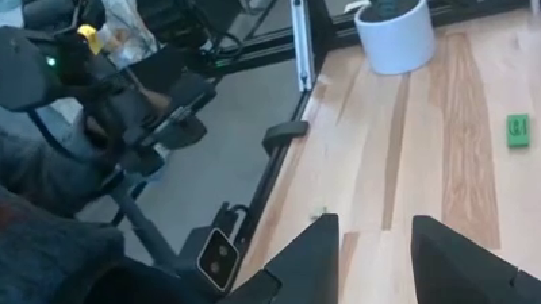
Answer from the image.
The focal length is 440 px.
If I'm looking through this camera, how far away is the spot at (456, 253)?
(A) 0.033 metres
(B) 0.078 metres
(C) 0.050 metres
B
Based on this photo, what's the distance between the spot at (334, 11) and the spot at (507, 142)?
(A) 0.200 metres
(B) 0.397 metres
B
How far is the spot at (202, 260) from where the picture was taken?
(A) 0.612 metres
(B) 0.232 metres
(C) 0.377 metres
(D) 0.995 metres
C
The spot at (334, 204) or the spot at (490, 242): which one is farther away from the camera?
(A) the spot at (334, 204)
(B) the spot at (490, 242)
A
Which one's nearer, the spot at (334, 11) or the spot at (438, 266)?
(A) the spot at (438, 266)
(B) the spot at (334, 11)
A
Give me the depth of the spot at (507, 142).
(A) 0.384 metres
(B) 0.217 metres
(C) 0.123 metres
A
